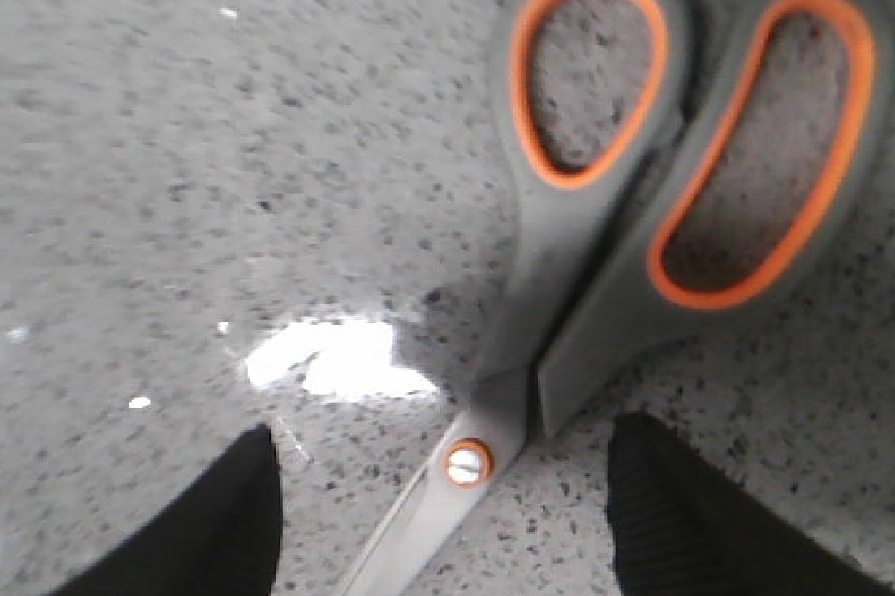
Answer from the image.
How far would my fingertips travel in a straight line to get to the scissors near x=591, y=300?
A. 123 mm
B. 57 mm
B.
